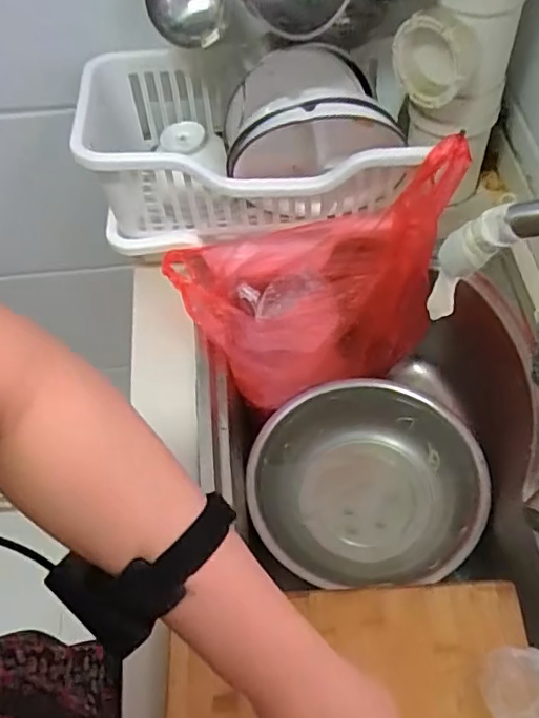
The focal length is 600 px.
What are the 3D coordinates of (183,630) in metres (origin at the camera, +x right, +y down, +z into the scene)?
(-0.049, 0.155, 0.333)

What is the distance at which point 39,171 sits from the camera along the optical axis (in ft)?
3.434

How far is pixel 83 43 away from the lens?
880 millimetres

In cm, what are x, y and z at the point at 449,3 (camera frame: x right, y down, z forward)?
(20.4, -39.3, 71.2)

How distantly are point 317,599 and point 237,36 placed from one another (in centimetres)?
65.1

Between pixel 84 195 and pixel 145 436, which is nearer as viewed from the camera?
pixel 145 436

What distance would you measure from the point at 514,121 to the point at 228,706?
858 mm

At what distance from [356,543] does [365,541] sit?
0.012 metres

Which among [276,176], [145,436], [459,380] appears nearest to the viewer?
[145,436]

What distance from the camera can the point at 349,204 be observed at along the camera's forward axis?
0.817m

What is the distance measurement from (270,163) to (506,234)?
1.209 feet

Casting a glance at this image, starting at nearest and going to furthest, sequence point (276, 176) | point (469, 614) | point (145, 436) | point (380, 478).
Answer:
point (145, 436), point (469, 614), point (276, 176), point (380, 478)

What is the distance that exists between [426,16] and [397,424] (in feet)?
1.631

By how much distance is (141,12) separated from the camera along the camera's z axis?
2.646ft

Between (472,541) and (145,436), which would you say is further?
(472,541)

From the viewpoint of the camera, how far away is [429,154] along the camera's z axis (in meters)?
0.697

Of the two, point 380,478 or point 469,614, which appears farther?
point 380,478

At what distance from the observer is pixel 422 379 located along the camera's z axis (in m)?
0.979

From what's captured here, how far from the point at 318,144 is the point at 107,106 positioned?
362 mm

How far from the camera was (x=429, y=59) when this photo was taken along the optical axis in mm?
753

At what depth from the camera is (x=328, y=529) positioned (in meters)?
0.817

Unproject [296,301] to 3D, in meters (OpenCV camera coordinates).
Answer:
(0.038, -0.071, 0.801)

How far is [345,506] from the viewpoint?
834 mm
